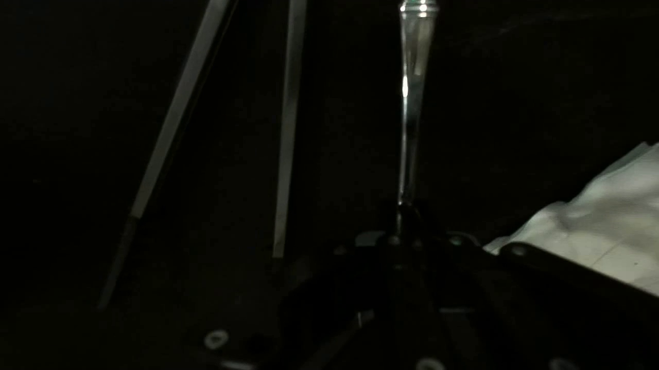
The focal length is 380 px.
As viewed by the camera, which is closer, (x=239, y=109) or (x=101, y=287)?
(x=239, y=109)

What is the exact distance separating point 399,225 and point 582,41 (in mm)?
128

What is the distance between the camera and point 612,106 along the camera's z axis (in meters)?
0.20

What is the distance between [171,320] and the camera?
0.35 m

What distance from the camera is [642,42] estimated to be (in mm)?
176

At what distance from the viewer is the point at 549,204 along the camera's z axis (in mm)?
233

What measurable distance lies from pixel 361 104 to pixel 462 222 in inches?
4.20

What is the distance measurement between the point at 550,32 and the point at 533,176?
82mm

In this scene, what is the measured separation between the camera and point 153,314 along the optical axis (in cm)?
35.0

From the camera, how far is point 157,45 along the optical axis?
0.647ft

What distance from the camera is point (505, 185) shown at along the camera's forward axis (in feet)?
0.75

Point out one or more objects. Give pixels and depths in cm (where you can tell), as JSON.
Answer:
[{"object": "loose napkin", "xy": [607, 234], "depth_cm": 23.6}, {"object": "slim silver spoon", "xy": [410, 103]}]

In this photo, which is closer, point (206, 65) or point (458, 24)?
point (458, 24)

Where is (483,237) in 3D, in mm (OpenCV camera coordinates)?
(102, 34, 254)

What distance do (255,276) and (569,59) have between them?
25.3 centimetres

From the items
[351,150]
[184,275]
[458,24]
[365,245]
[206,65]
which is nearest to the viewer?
[365,245]

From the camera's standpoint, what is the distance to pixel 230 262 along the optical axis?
0.30 meters

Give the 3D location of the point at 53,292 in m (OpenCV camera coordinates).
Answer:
(-0.252, 0.096, 0.342)
